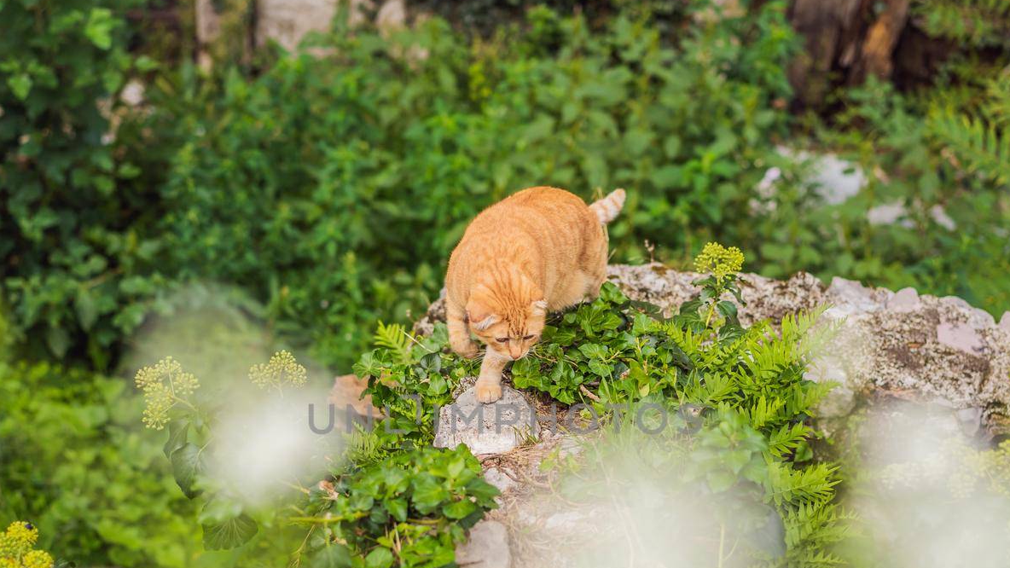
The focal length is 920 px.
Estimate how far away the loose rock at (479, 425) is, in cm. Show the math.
Edges: (434, 423), (536, 418)
True size ≈ 28.8 cm
Apparent size = √((536 − 434)² + (423 − 418)²) = 102 px
Distance from the camera = focal length × true size ÷ apparent size = 920 × 28.8 ÷ 102 = 259.8 cm
